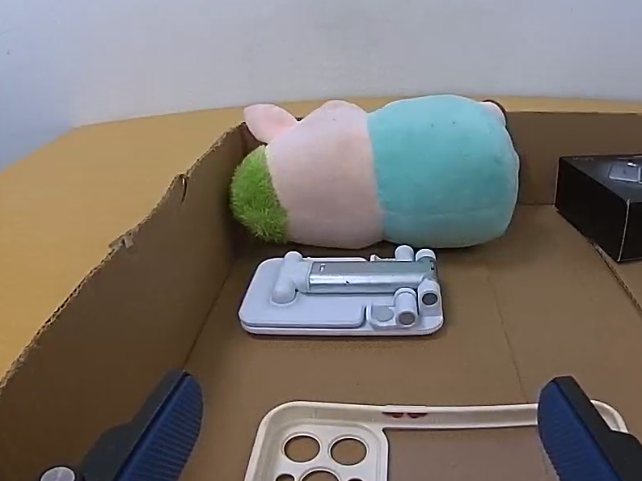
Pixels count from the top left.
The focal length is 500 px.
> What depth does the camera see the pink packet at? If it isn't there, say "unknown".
unknown
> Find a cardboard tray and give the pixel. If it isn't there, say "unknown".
(59, 329)
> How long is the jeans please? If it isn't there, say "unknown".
unknown
